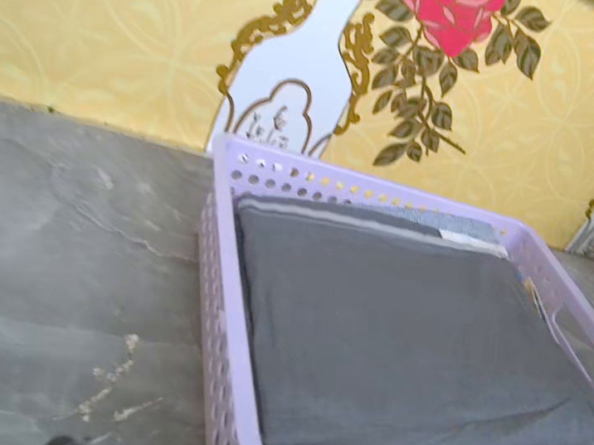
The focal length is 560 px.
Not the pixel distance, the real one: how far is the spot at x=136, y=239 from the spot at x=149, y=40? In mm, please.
185 millimeters.

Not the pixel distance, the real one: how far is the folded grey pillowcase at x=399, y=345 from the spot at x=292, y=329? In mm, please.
77 millimeters.

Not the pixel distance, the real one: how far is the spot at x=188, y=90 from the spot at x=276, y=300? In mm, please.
260 millimeters.

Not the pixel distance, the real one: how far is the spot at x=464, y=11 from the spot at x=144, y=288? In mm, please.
401 millimeters.

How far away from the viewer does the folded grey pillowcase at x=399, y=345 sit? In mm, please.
383 millimeters.

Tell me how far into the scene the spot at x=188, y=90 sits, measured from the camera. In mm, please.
548 millimeters.

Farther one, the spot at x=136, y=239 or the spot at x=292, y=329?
The spot at x=136, y=239.

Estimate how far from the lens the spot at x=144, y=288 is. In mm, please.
402 millimeters.

